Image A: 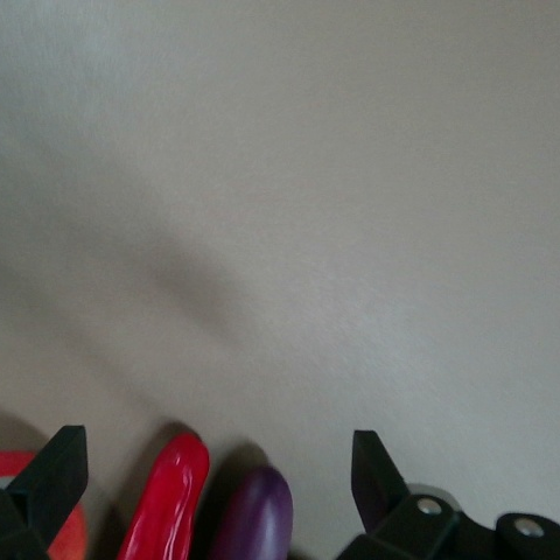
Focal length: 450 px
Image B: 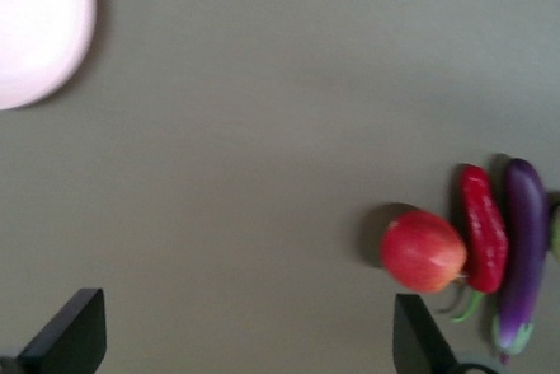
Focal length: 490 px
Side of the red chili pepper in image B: right.
